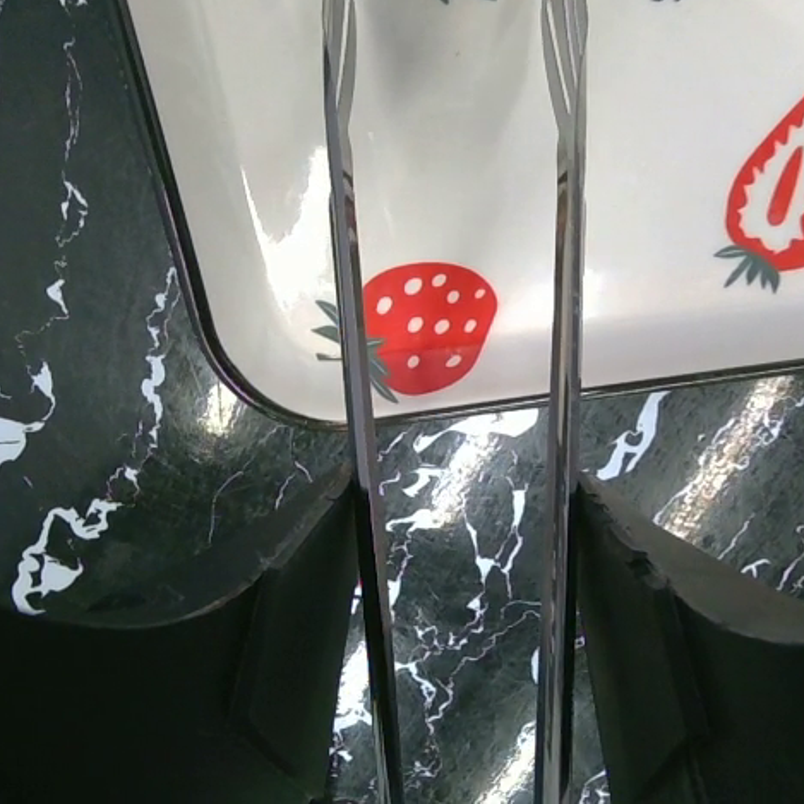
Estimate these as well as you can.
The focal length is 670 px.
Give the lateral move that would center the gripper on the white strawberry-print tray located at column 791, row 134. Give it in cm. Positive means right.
10.5
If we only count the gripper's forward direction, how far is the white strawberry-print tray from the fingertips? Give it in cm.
12.6
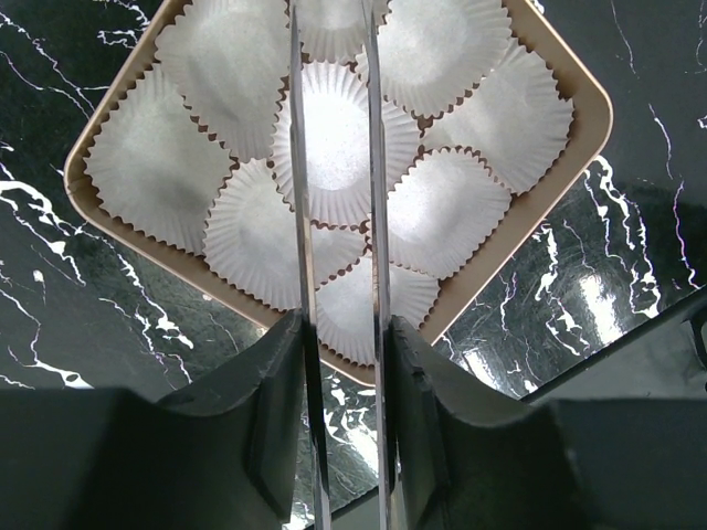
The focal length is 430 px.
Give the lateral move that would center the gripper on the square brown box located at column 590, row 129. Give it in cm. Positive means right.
11.6
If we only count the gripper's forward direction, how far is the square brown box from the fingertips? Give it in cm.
10.5
